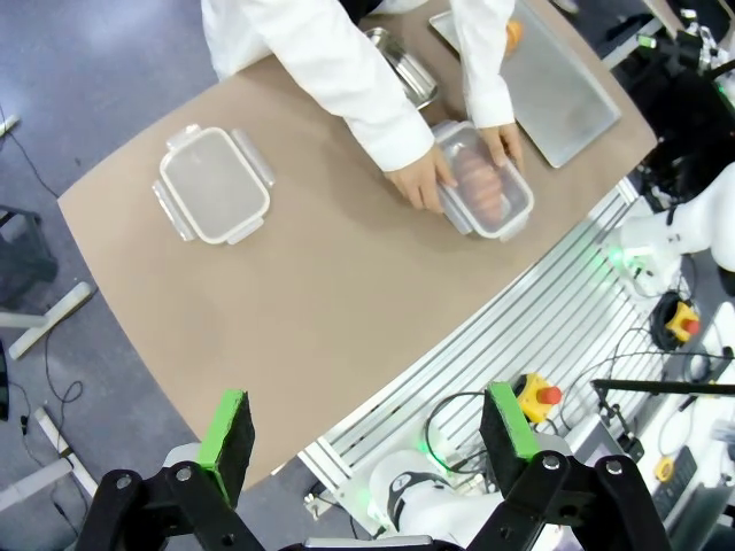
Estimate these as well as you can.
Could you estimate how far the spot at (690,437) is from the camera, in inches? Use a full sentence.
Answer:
In this image, the depth of the spot at (690,437) is roughly 34.0 in.
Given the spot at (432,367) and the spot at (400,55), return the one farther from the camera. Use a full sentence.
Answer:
Of the spot at (432,367) and the spot at (400,55), the camera is farther from the spot at (432,367).
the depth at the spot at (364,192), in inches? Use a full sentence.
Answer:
The camera is separated from the spot at (364,192) by 26.9 in.
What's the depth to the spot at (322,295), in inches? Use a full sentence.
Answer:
The estimated depth of the spot at (322,295) from the camera is 25.6 in.
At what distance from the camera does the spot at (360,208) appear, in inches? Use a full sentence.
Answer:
Along the camera's viewing axis, the spot at (360,208) is 26.7 in out.
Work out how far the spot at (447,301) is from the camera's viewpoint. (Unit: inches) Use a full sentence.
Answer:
In this image, the depth of the spot at (447,301) is roughly 26.8 in.
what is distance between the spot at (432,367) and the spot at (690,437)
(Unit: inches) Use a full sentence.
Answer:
A string stretched from the spot at (432,367) to the spot at (690,437) would measure 32.9 in.
